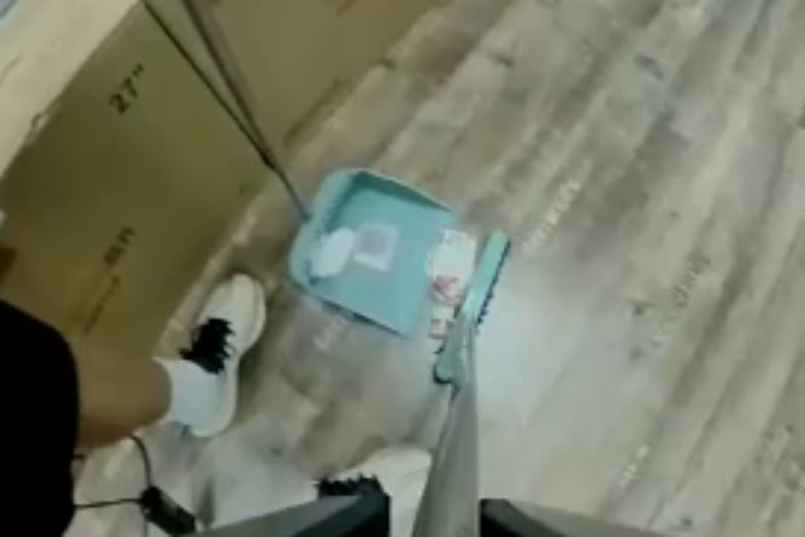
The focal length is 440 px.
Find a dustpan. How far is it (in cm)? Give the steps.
Position in the image: (378, 225)
Opposite edges: (344, 309), (401, 183)
Size in the image = √((401 - 344)² + (309 - 183)²) = 138 px
Actual size ≈ 25.0 cm
Depth = focal length · actual size / size in the image = 440 · 25.0 / 138 = 79.7 cm
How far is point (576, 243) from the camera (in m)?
0.783
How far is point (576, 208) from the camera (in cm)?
79.7
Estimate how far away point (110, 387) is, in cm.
43.7
